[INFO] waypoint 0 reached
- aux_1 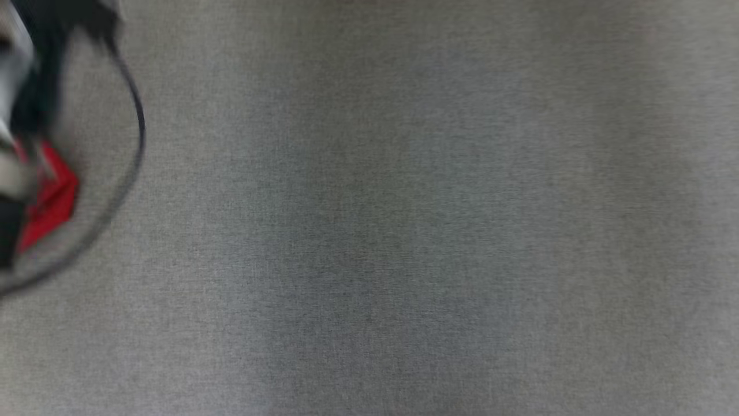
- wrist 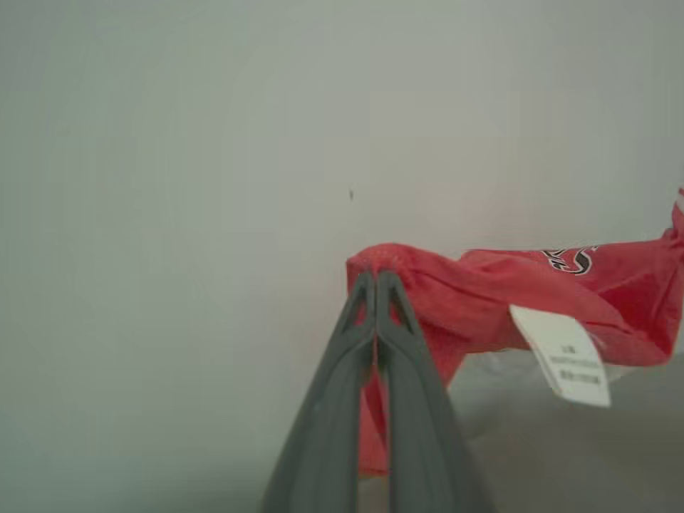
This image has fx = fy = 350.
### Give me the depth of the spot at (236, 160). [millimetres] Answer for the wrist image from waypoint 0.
292

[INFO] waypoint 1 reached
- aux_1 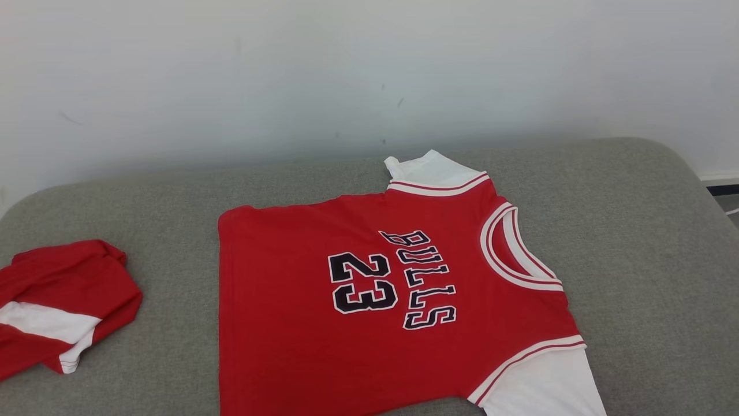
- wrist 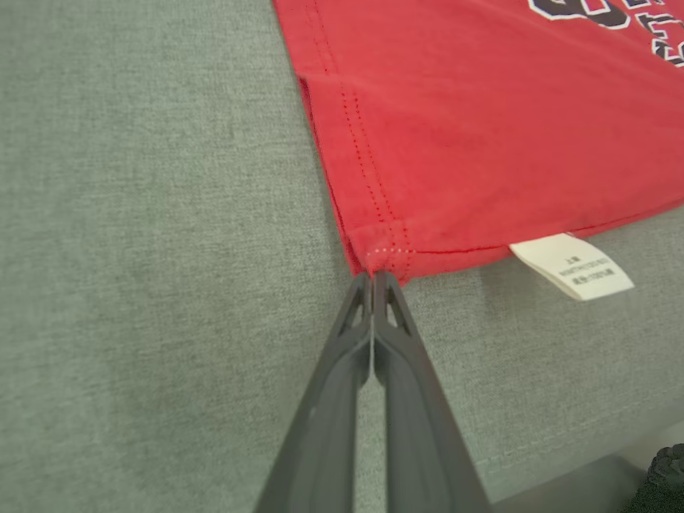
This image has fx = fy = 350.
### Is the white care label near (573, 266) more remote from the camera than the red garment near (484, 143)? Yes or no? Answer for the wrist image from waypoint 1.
No.

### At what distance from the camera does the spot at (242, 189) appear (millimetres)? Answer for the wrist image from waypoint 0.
301

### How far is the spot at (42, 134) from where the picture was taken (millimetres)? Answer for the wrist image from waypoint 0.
246

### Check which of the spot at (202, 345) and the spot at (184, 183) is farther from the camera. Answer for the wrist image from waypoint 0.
spot at (202, 345)

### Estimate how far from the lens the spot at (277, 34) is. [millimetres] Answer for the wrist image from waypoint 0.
272

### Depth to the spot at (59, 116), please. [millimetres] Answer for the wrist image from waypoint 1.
117

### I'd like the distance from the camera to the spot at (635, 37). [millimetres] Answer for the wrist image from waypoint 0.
376

